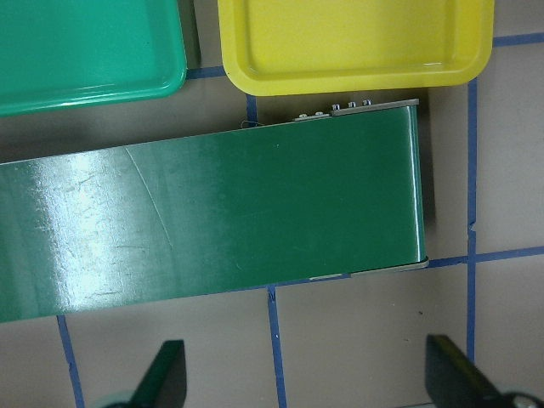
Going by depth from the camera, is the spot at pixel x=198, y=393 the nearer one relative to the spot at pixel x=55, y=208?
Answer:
no
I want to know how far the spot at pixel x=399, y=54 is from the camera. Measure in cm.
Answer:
approximately 40.6 centimeters
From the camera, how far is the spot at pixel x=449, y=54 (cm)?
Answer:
approximately 40.4 centimeters
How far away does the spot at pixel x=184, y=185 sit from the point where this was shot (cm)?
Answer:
approximately 35.7 centimeters
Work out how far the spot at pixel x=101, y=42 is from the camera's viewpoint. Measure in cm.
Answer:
approximately 39.0 centimeters
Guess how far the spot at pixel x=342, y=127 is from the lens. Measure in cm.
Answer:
approximately 35.3 centimeters
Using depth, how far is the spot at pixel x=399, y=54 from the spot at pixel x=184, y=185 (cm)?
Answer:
approximately 25.5 centimeters
